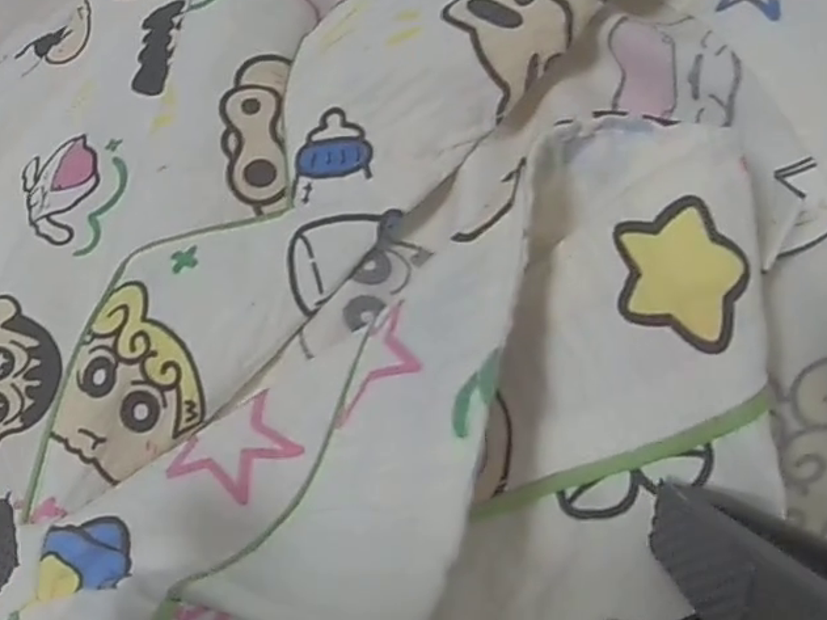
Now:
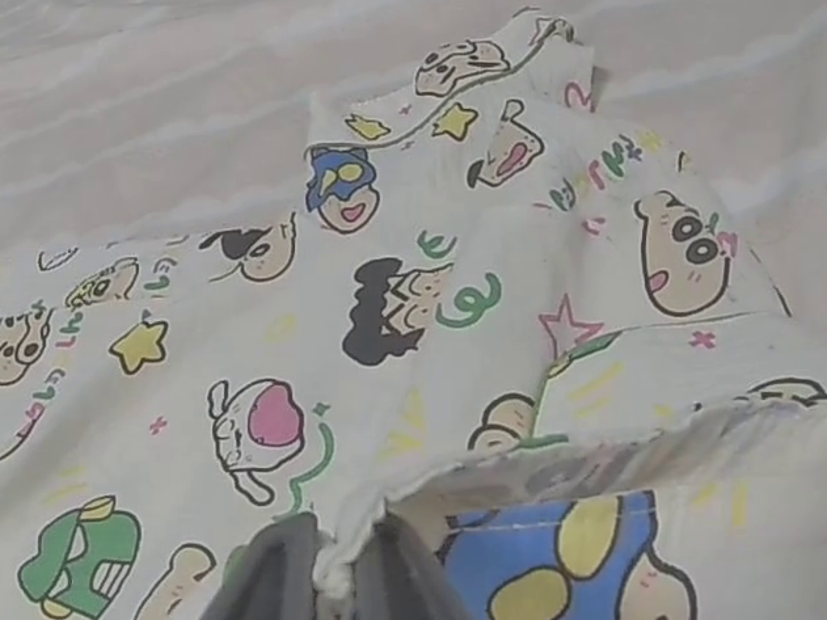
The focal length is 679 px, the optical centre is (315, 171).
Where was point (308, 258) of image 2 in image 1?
[103, 28]
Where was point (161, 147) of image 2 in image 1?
out of view
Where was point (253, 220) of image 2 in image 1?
[62, 21]
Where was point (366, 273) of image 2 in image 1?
[153, 20]
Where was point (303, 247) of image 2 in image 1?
[98, 20]
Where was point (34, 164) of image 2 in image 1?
out of view
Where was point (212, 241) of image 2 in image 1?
[26, 50]
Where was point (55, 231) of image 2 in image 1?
out of view
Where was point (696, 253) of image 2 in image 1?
out of view
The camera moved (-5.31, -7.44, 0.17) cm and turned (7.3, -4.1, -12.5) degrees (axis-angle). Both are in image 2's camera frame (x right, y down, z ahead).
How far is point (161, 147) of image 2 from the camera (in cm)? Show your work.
In image 1: out of view, so can't triangulate
Depth: about 40.6 cm
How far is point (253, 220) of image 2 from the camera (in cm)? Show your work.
In image 1: (62, 21)
Lens distortion: too large to triangulate
Depth: about 31.8 cm
